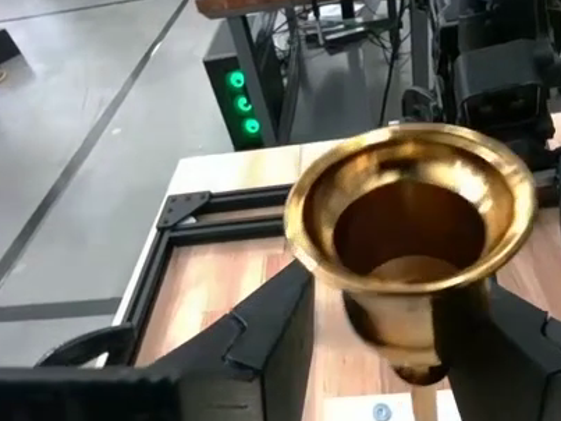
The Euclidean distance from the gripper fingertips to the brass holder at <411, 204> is 1.0 in.
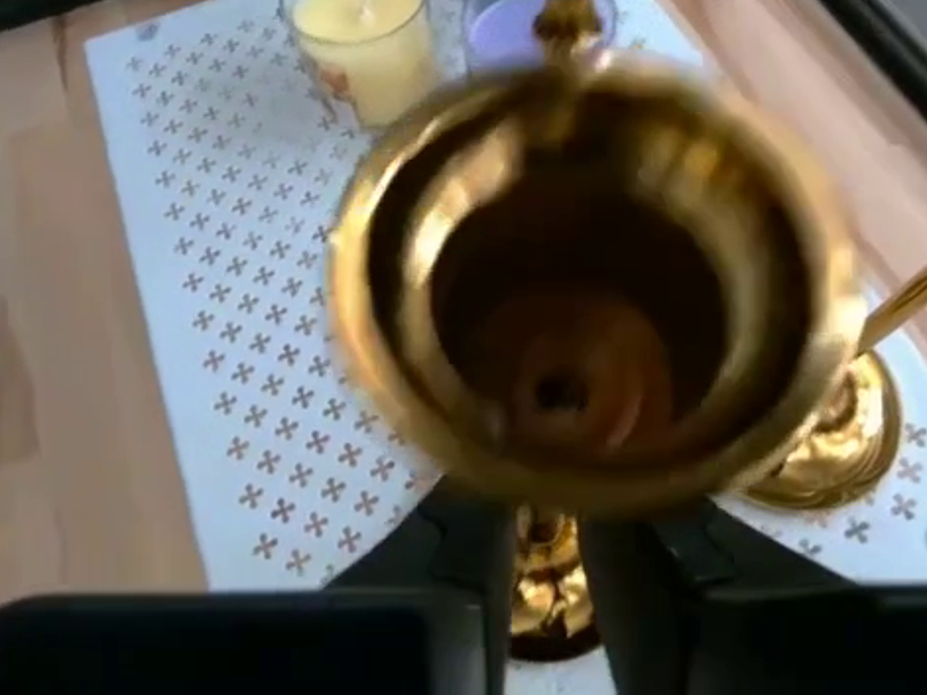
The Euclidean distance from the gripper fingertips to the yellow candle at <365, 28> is 6.9 in.
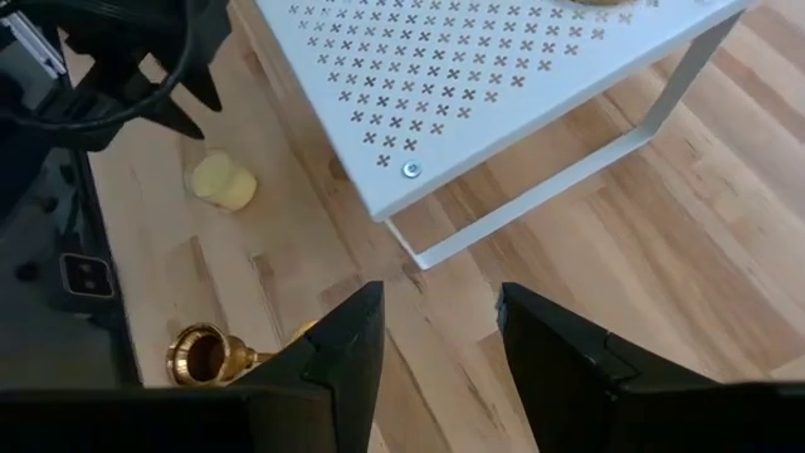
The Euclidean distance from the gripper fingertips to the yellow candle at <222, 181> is 12.7 in.
